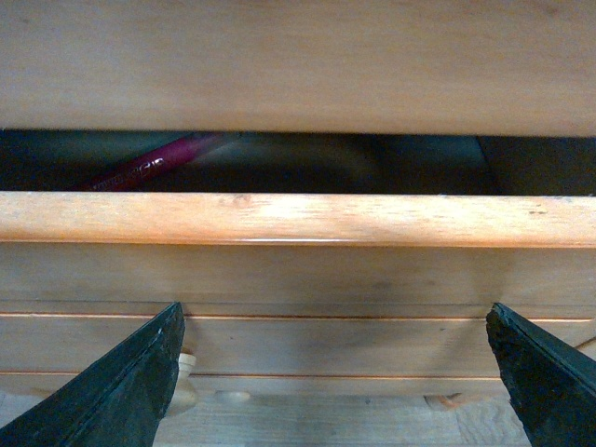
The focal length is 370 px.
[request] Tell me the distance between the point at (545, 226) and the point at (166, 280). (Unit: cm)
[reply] Approx. 8.3 cm
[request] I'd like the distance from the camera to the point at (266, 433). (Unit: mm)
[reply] Approx. 413 mm
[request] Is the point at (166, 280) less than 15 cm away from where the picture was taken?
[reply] Yes
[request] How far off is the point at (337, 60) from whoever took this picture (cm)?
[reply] Approx. 7.5 cm
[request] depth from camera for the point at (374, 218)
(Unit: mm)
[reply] Approx. 73 mm
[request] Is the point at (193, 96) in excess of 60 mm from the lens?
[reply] Yes
